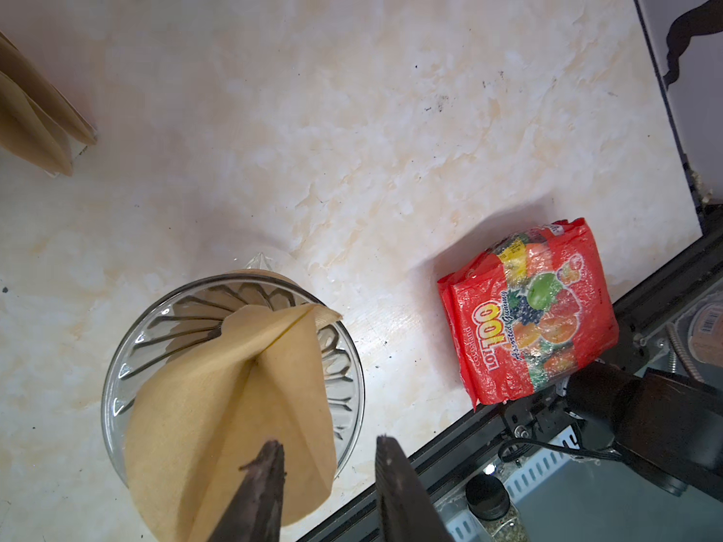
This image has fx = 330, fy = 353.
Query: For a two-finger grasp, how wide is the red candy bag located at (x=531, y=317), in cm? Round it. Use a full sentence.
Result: The real width of the red candy bag located at (x=531, y=317) is roughly 16 cm.
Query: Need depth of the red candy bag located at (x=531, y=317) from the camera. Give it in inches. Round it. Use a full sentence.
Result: Relative to the camera, the red candy bag located at (x=531, y=317) sits at a depth of 13 in.
